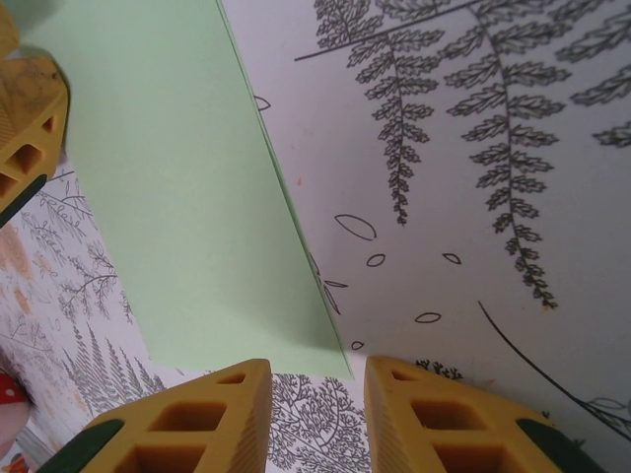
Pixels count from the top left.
**Question:** Please estimate how far the pale green sheet @ [170, 155] lies ahead of the gripper tips along its pointing axis. I need it in meters. Digits only.
**Answer:** 0.039

**Question:** Work out how the tool tip must move in its own frame to touch the paper @ [450, 135]. I need it in meters.
**Answer:** right by 0.021, up by 0.059 and back by 0.005

**Question:** What translation, sideways and vertical only, points the jaws at the pale green sheet @ [170, 155] in meters?
**Answer:** left by 0.042 and up by 0.044

